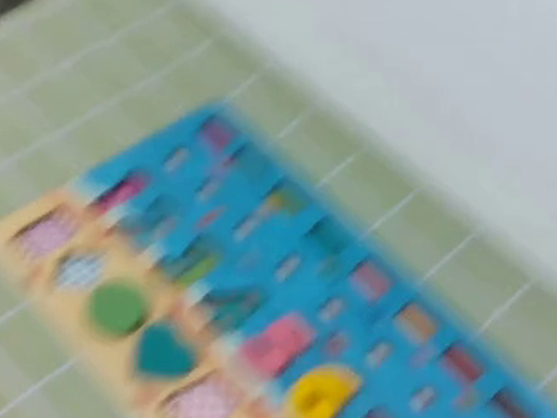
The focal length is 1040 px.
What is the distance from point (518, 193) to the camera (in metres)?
0.653

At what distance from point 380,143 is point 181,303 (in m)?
0.192

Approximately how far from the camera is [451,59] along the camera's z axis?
0.627 metres

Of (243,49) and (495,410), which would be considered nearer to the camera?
(495,410)

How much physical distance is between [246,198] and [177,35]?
15.8 centimetres

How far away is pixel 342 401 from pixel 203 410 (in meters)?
0.079

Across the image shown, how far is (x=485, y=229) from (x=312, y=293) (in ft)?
0.437

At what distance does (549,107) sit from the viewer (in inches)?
23.40

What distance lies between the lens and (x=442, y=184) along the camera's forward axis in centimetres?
70.0

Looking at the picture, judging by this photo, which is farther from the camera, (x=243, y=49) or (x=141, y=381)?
(x=243, y=49)

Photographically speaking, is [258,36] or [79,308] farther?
[258,36]

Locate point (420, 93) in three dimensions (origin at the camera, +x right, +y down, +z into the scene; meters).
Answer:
(0.091, -0.075, 0.666)

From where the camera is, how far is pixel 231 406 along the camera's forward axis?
22.91 inches

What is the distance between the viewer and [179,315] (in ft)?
2.017

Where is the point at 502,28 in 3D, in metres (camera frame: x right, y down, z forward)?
(0.128, -0.103, 0.586)

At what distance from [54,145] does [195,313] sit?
6.28 inches

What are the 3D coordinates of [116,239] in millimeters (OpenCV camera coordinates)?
(-100, 19, 646)

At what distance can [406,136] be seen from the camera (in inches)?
27.50

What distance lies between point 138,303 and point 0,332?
0.078 meters

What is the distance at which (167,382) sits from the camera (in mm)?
586

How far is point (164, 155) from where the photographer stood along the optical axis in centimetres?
69.2
